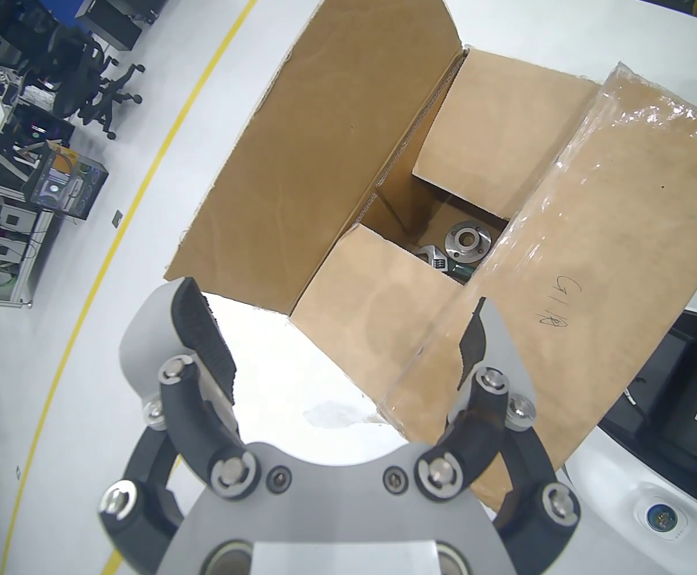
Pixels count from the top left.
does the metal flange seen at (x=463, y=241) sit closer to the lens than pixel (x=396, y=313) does Nope.
